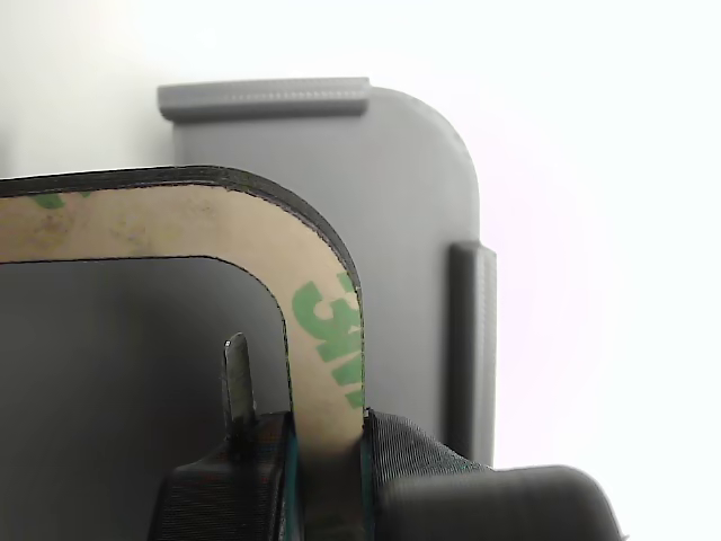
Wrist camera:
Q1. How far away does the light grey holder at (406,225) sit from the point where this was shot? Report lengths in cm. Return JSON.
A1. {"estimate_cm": 21.3}

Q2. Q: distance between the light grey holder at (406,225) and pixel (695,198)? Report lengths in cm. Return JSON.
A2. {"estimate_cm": 13.0}

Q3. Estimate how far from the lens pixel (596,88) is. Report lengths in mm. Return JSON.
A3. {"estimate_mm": 263}

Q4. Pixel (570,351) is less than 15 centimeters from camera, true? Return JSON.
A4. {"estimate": false}

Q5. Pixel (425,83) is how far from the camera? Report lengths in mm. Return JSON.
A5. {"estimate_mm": 259}

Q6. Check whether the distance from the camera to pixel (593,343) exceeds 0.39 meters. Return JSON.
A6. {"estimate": false}

